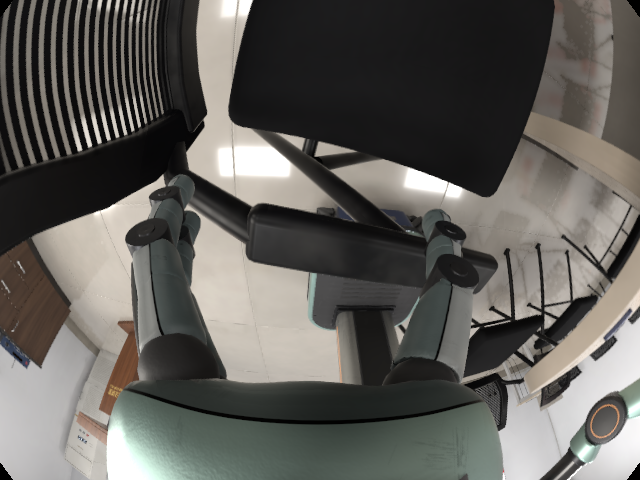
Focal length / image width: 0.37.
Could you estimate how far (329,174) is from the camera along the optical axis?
11.09 inches

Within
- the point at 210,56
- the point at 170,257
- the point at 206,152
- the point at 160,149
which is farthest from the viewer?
the point at 206,152

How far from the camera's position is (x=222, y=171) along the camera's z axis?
0.76 metres

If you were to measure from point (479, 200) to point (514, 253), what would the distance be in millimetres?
541

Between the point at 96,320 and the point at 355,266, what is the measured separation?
8.903 ft

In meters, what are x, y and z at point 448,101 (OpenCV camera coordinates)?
(0.165, -0.178, 0.233)

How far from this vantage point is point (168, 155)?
0.17 meters

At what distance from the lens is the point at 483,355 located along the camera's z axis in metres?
0.72

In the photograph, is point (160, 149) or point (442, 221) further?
point (160, 149)

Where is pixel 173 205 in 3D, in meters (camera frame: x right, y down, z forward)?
(-0.062, -0.015, 0.086)

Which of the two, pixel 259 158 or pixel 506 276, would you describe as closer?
pixel 259 158

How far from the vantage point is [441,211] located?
12.4cm

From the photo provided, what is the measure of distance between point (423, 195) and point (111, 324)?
2.62 meters

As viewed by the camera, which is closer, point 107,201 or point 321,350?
point 107,201

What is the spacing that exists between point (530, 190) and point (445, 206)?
20.64 inches

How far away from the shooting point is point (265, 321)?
128.9 centimetres

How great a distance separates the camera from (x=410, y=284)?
190 millimetres

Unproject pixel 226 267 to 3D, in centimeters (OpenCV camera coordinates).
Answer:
(-43.7, 12.8, 103.3)

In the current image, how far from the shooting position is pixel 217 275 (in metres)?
1.06

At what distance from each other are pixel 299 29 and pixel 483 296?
163.8cm

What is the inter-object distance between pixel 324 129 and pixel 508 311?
2036 millimetres

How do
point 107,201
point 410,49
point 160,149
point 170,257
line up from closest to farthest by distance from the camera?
point 170,257 → point 107,201 → point 160,149 → point 410,49

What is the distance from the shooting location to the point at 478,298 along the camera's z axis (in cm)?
125.4
